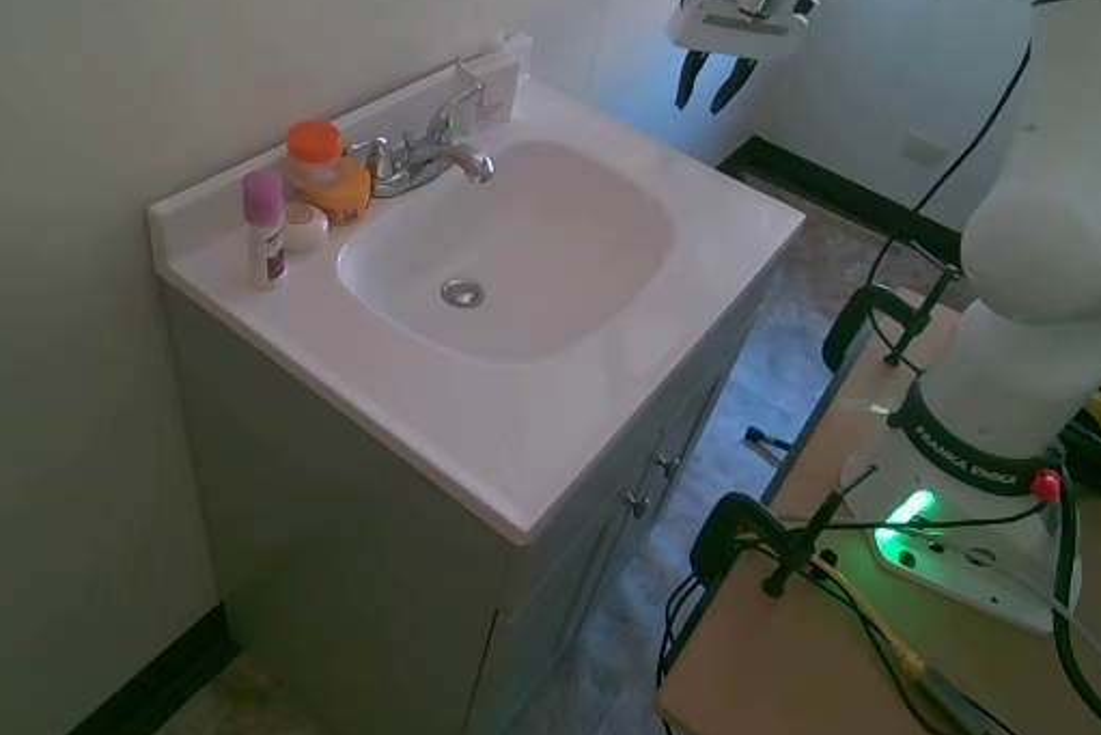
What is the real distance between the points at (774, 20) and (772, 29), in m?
0.013
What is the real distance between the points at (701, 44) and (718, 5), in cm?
5.6
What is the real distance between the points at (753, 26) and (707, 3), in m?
0.090
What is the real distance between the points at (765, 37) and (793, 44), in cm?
4.9
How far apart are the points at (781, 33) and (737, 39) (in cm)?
6.5
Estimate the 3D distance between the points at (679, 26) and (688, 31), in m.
0.015
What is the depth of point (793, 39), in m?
1.182
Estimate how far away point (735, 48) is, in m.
1.166
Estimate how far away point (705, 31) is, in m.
1.133
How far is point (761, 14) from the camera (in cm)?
112.2
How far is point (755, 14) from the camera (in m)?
1.119
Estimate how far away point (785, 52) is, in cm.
119.5
